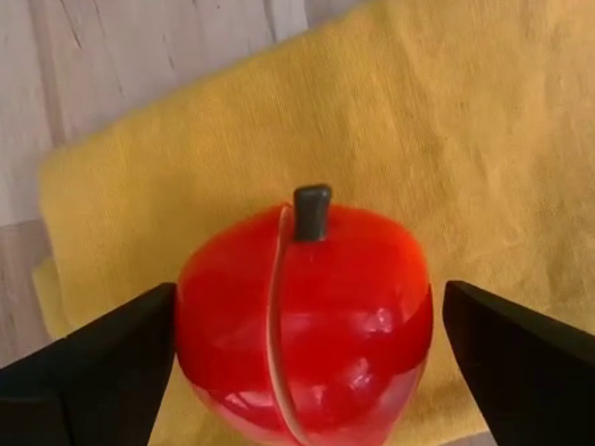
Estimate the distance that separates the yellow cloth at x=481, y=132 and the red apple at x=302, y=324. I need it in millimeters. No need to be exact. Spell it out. Seventy-two millimetres.
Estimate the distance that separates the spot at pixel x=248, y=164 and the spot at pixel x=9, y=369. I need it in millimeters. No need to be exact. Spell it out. Seventy-six millimetres.
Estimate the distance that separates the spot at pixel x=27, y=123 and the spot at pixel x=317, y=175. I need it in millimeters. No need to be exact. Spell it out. One hundred seven millimetres.
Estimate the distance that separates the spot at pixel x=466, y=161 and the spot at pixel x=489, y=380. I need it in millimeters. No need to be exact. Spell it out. Fifty-six millimetres.
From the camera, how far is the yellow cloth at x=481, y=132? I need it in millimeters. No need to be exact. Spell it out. One hundred sixteen millimetres.
